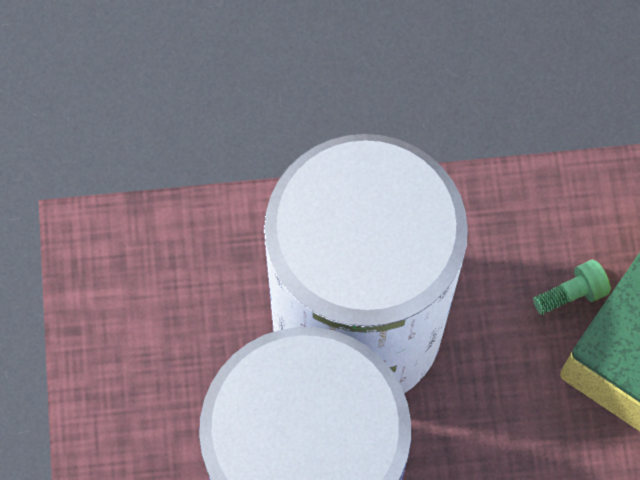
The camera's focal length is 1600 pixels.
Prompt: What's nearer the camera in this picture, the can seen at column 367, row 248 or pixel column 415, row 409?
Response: can seen at column 367, row 248

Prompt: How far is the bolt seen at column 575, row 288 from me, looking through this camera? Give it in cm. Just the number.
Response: 62.6

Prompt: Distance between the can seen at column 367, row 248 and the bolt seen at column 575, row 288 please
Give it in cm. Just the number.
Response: 14.1

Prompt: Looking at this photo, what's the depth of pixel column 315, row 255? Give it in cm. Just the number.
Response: 51.4

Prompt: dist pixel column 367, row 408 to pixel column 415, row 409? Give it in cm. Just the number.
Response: 12.7

